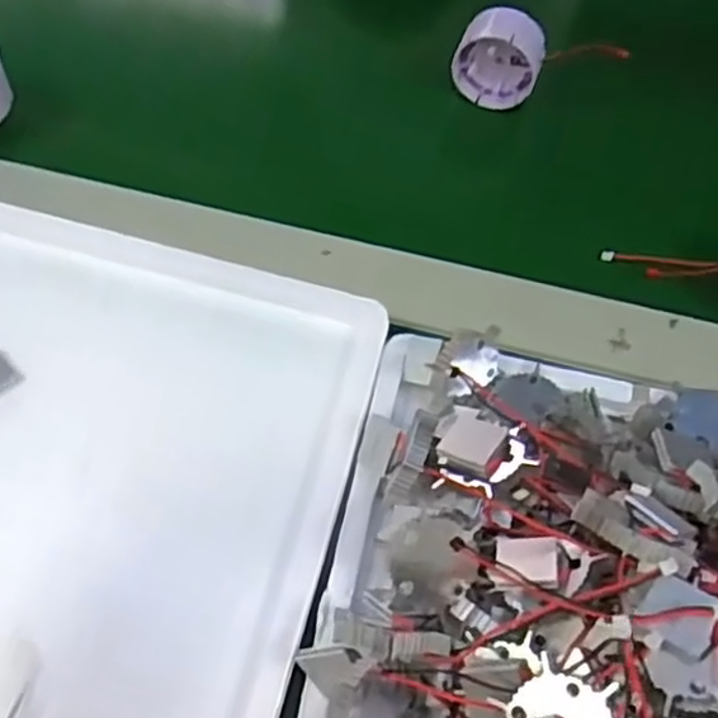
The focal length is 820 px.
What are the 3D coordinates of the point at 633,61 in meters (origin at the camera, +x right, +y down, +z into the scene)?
(0.220, -0.239, 0.661)

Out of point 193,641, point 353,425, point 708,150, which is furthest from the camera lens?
point 708,150

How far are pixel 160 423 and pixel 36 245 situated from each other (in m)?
0.10

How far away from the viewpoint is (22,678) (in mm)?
289

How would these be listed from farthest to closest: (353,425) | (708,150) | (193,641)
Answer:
(708,150) → (353,425) → (193,641)

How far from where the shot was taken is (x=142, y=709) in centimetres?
28.9

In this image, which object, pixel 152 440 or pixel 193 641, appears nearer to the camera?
pixel 193 641

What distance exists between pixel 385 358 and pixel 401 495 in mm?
69

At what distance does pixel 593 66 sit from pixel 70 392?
0.52 m

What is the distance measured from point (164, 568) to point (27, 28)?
0.30 meters

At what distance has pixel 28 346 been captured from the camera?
1.156ft

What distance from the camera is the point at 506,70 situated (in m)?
0.46

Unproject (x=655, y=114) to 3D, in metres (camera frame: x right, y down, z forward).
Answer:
(0.237, -0.196, 0.660)

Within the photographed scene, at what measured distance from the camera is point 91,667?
294 millimetres

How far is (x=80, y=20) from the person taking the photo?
448 millimetres

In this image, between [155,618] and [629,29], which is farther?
[629,29]

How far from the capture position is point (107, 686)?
0.956ft

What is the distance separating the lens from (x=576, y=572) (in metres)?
0.27

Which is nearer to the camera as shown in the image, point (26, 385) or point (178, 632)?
point (178, 632)

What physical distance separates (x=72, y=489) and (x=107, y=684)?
7.7cm

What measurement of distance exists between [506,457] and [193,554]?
127mm

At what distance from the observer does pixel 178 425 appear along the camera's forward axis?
0.35 m

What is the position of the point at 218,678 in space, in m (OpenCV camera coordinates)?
(-0.051, 0.115, 0.294)
